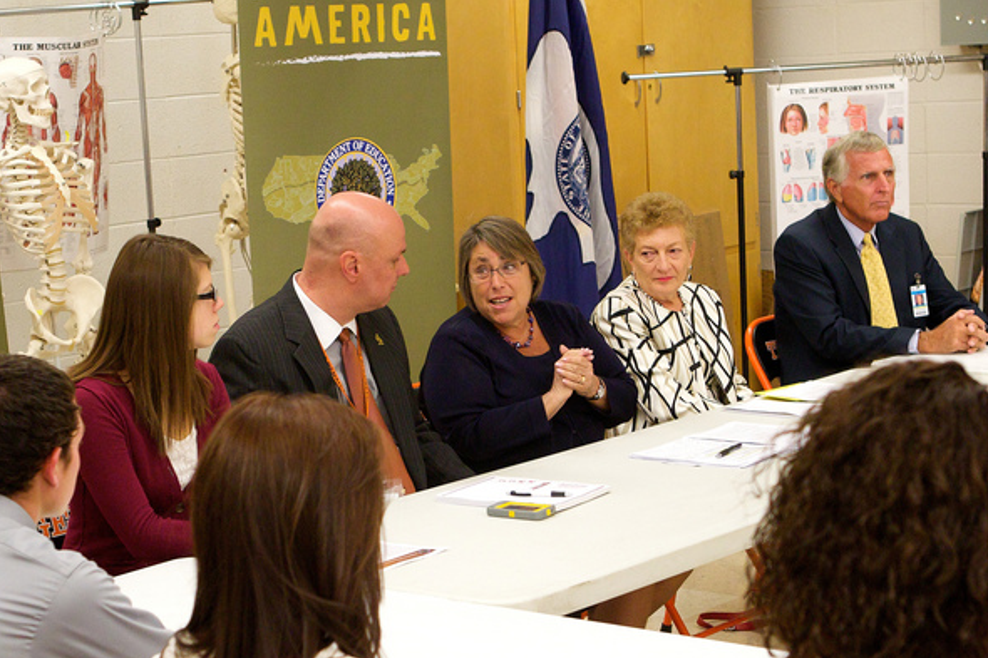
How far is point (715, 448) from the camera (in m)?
3.656
